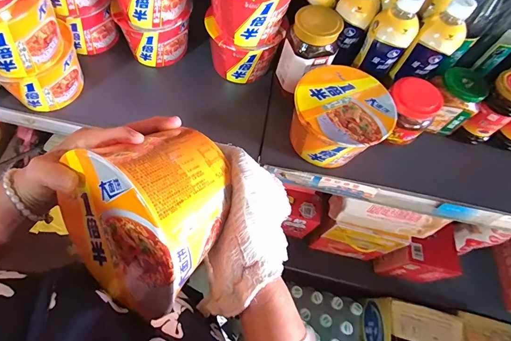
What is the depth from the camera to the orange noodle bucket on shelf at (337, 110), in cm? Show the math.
Edges: (291, 117), (397, 117)
Real size across the view ≈ 16.6 cm
Apparent size = 397 - 291 = 106 px
Focal length ≈ 310 px
Depth = focal length × real size / apparent size = 310 × 16.6 / 106 = 48.5 cm
